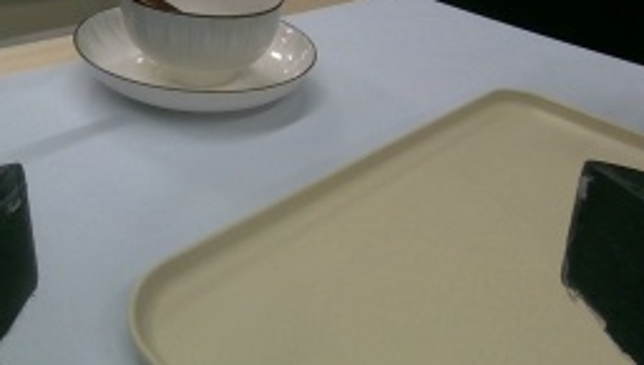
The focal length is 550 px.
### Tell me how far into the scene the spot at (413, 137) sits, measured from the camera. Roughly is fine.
37 centimetres.

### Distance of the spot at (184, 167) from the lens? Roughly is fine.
32 centimetres.

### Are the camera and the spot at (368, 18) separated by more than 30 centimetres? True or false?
True.

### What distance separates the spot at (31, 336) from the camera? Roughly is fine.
20 centimetres.

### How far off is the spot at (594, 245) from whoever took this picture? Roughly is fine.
9 centimetres.

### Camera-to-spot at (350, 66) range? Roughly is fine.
48 centimetres.

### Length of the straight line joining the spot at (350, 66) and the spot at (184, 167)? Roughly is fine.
22 centimetres.

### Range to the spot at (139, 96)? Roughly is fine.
34 centimetres.

